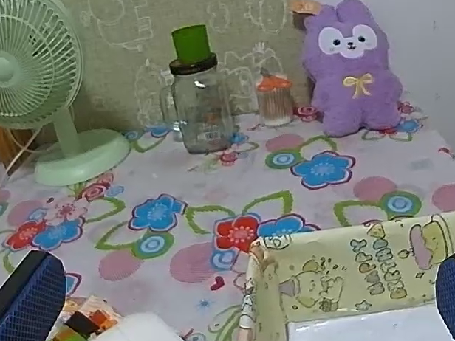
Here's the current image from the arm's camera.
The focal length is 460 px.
**Question:** Determine whether the purple plush toy is narrower than 92 mm.
A. Yes B. No
**Answer:** B.

**Question:** Okay, the yellow paper box versus the green fan: which one's closer to the camera?
A. the yellow paper box B. the green fan
**Answer:** A.

**Question:** If you stretched a string from the yellow paper box at column 337, row 272 straight to the purple plush toy at column 346, row 49, how long would it be?
A. 416 mm B. 916 mm
**Answer:** A.

**Question:** Say the depth of the purple plush toy.
A. 661 mm B. 337 mm
**Answer:** A.

